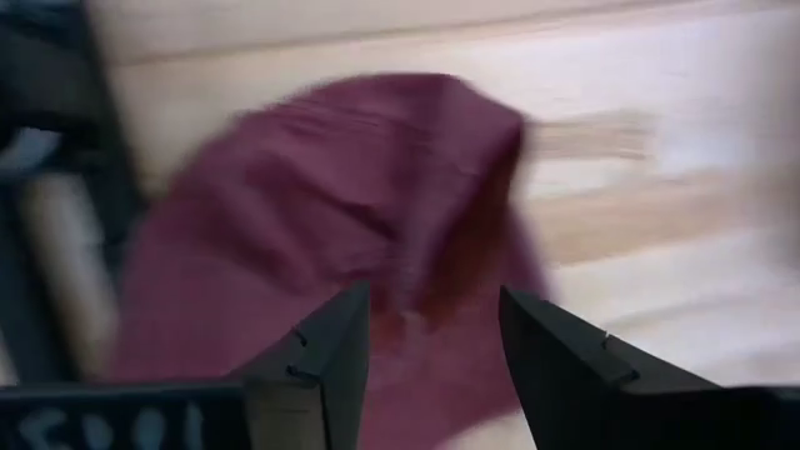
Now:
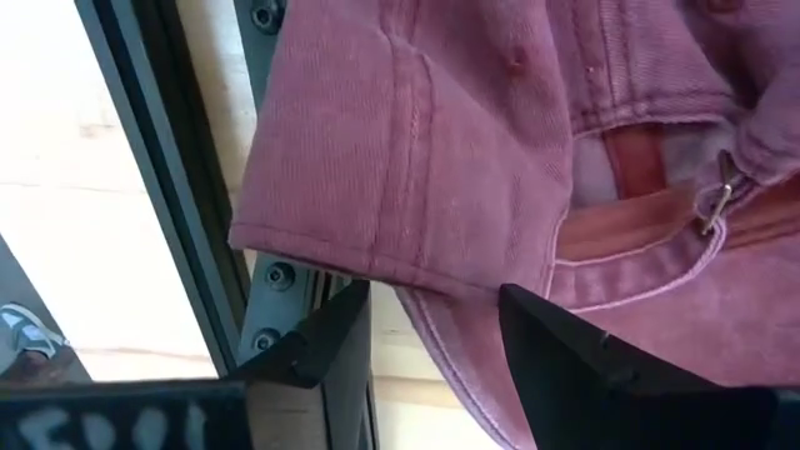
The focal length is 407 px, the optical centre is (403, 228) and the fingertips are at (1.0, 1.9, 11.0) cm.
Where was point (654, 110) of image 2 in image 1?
[358, 262]
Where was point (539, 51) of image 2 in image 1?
[281, 246]
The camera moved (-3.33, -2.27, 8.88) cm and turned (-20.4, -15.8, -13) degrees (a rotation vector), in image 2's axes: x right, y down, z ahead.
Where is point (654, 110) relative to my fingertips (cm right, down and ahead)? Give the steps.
Same point in image 1: (358, 262)
Lens distortion: small
Corrected for the turn = (358, 262) rotated by (20.4, 15.8, 13) degrees = (482, 116)
Disparity in x = 482 - 654 = -172 px
Pixels from centre = 482 - 403 = 79 px
Depth = (focal length * move right - pixels from centre * move ahead) / disparity = (407 * (-3.33) - 79 * 8.88) / (-172) = (-1355.31 - 701.52) / (-172) = -2056.83 / (-172) = 12.0 cm
Right of the camera = (x - centre x) * depth / focal length = (654 - 403) * 12.0 / 407 = 7.4 cm
Down from the camera = (y - centre y) * depth / focal length = (110 - 228) * 12.0 / 407 = -3.5 cm
From the fingertips = (right, down, depth) - fingertips = (7.4, -3.5, 12.0) - (1.0, 1.9, 11.0) = (6.4, -5.4, 1.0) cm
Between the fingers? no
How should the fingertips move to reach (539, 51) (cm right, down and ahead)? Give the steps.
Same point in image 1: (281, 246)
Lens distortion: small
Corrected for the turn = (281, 246) rotated by (20.4, 15.8, 13) degrees = (409, 83)
Disparity in x = 409 - 539 = -130 px
Pixels from centre = 409 - 403 = 6 px
Depth = (focal length * move right - pixels from centre * move ahead) / disparity = (407 * (-3.33) - 6 * 8.88) / (-130) = (-1355.31 - 53.28) / (-130) = -1408.59 / (-130) = 10.8 cm
Right of the camera = (x - centre x) * depth / focal length = (539 - 403) * 10.8 / 407 = 3.6 cm
Down from the camera = (y - centre y) * depth / focal length = (51 - 228) * 10.8 / 407 = -4.7 cm
From the fingertips = (right, down, depth) - fingertips = (3.6, -4.7, 10.8) - (1.0, 1.9, 11.0) = (2.6, -6.6, -0.2) cm
Between the fingers? no
